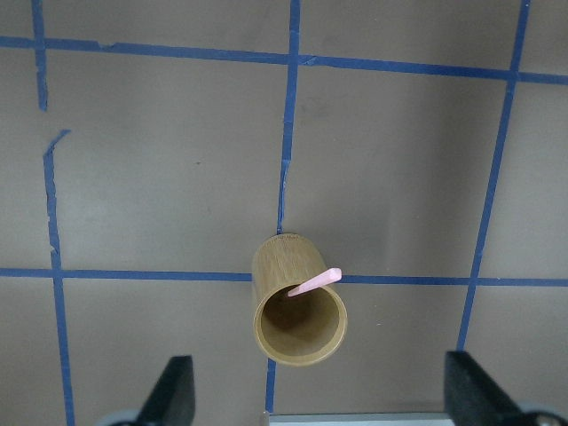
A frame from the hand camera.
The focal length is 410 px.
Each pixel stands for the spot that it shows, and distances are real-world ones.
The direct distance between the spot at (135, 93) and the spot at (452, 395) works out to 15.2 in.
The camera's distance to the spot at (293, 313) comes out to 17.3 in.
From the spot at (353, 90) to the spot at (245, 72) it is 4.4 in.
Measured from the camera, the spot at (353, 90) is 16.8 in away.
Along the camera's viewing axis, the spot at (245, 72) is 16.3 in out.
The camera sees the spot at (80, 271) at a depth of 17.9 in.
